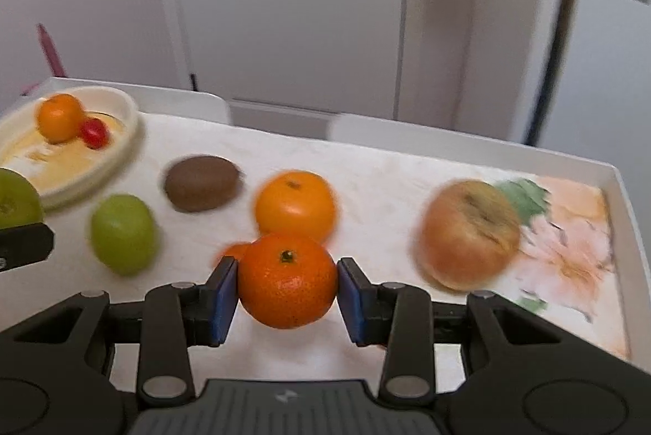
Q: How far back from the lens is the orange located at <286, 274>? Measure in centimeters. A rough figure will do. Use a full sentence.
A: Seen from the camera, the orange located at <286, 274> lies at a depth of 13 centimeters.
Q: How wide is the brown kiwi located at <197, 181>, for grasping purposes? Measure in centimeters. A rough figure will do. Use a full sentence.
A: The span of the brown kiwi located at <197, 181> from edge to edge is 5 centimeters.
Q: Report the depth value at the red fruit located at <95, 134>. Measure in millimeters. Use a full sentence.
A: The estimated depth of the red fruit located at <95, 134> from the camera is 395 millimeters.
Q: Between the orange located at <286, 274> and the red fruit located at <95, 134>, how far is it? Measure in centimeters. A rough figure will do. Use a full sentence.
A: Going straight from the red fruit located at <95, 134> to the orange located at <286, 274> covers 34 centimeters.
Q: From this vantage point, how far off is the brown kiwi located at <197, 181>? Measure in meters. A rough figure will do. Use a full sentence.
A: Looking through the camera, the brown kiwi located at <197, 181> is about 0.32 meters away.
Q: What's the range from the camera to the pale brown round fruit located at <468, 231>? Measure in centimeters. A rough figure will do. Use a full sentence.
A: The camera sees the pale brown round fruit located at <468, 231> at a depth of 23 centimeters.
